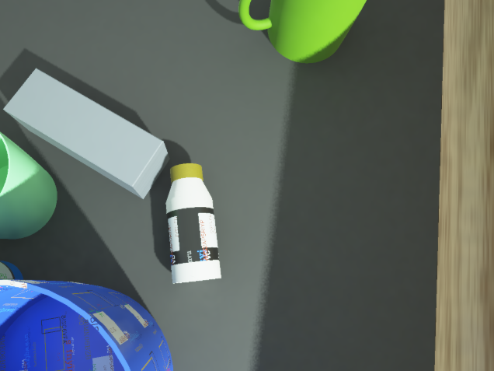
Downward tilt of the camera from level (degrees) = 75
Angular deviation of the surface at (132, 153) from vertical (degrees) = 90
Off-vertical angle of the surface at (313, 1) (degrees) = 0
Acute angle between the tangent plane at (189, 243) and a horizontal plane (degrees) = 7
